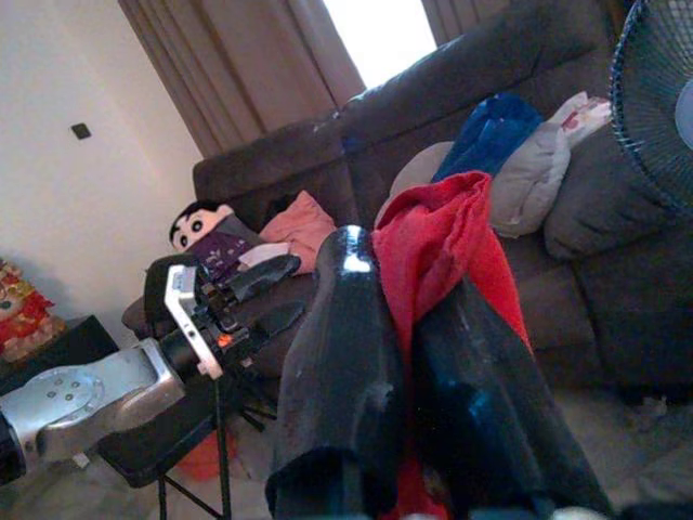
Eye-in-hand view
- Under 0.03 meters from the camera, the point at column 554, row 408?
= no
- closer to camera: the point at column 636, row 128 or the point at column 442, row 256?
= point at column 442, row 256
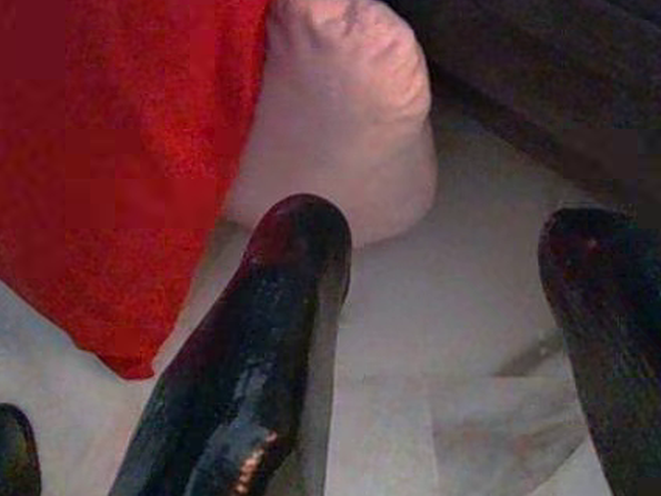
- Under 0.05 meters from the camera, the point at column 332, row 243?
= no
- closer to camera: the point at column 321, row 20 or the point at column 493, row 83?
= point at column 321, row 20
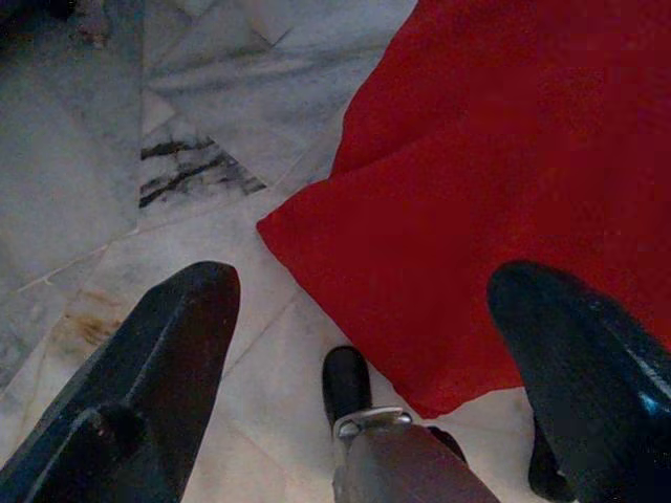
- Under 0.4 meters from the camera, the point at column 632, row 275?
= yes
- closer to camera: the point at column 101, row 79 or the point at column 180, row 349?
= point at column 180, row 349
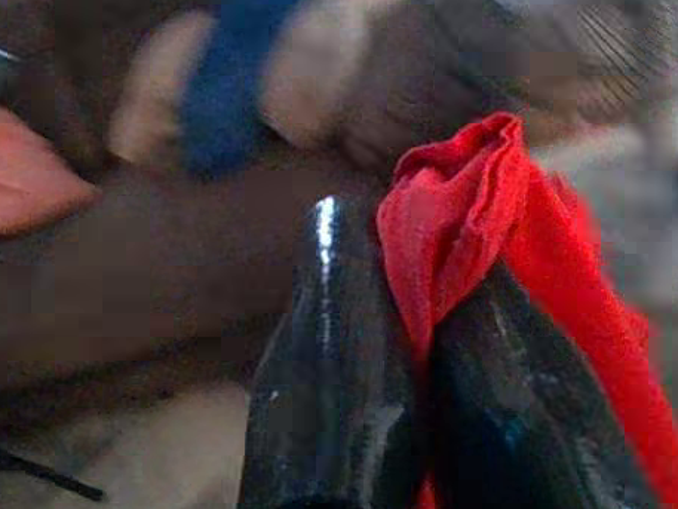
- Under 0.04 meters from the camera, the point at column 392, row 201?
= no
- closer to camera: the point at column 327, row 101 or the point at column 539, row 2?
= point at column 539, row 2
